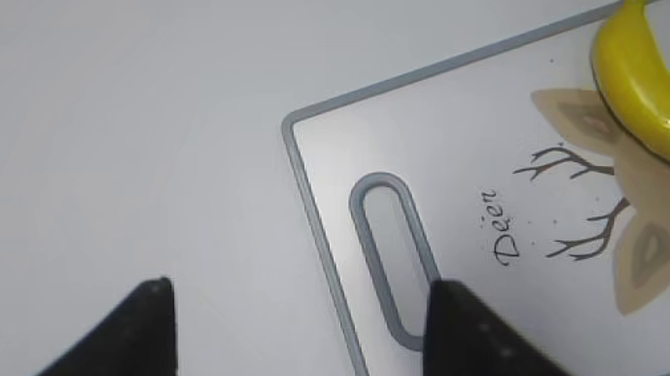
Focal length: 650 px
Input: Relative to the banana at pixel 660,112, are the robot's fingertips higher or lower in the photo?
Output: The robot's fingertips are lower in the photo.
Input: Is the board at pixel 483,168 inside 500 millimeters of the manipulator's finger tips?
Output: yes
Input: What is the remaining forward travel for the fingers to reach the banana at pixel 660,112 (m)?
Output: That'd be 0.25 meters.
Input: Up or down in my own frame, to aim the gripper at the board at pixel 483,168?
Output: It's down.
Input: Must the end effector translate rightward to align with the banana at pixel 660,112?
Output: yes
